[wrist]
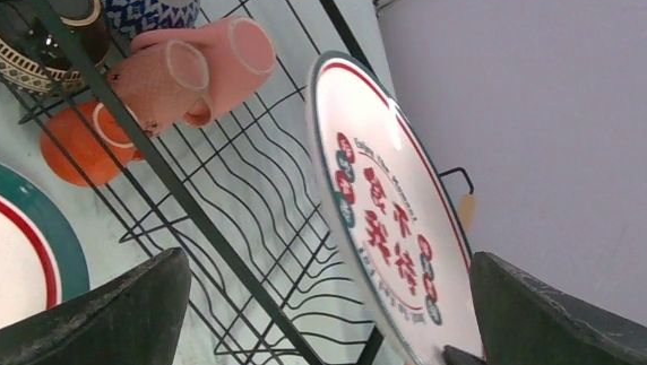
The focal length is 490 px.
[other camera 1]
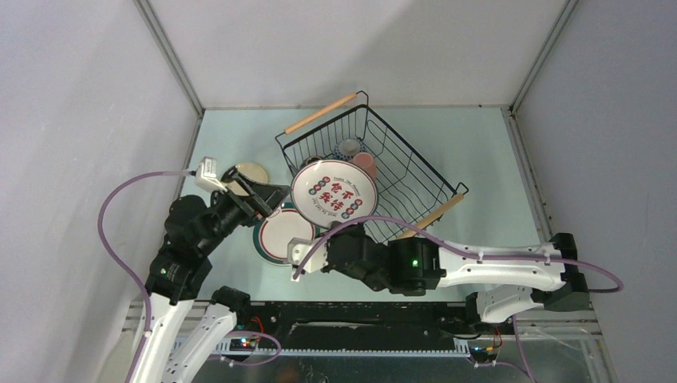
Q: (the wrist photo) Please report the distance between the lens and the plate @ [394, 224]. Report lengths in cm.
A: 28.2 centimetres.
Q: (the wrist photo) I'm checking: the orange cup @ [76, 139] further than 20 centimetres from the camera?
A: Yes.
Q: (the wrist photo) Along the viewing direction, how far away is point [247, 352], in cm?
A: 47.2 centimetres.
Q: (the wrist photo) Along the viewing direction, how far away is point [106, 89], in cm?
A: 28.8 centimetres.
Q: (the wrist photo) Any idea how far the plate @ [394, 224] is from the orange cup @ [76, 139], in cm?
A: 24.1 centimetres.
